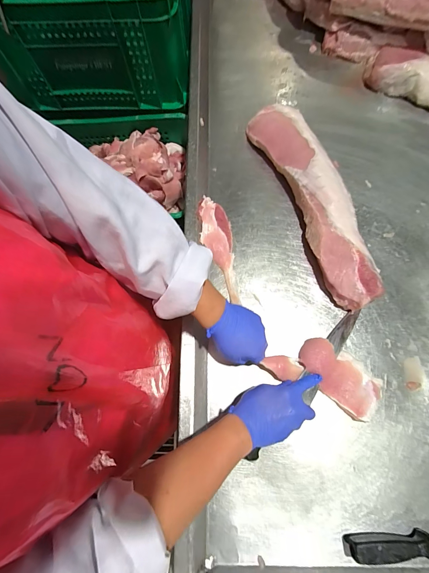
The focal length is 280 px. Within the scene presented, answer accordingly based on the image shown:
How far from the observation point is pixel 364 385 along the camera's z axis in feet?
1.638

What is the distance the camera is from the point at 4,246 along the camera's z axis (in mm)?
203

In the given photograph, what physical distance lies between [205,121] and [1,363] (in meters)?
0.717

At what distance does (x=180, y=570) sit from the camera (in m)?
0.408

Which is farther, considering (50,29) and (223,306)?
(50,29)

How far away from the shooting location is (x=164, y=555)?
268 millimetres

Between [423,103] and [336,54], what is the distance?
282 mm

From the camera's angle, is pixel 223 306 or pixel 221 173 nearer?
pixel 223 306

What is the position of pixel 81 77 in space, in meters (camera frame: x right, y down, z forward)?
(-0.351, -0.550, 0.765)

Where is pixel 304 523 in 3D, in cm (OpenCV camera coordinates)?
(14.6, 38.4, 43.9)

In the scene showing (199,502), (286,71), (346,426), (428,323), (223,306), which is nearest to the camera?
(199,502)

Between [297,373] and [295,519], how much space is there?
9.00 inches

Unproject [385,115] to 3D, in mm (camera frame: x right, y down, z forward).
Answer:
(450, -447, 748)

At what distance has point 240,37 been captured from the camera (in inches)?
34.71

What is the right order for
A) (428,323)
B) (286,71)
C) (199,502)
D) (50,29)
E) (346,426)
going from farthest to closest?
1. (286,71)
2. (50,29)
3. (428,323)
4. (346,426)
5. (199,502)

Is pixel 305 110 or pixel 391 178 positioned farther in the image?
pixel 305 110

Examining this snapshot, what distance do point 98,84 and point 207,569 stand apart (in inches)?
42.64

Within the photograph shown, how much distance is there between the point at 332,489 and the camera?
455 mm

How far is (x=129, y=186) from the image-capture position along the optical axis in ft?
1.126

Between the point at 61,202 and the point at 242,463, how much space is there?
47.4cm

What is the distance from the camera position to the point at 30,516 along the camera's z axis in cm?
19.2

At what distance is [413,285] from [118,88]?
88.5 centimetres

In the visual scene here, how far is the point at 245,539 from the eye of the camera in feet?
1.423
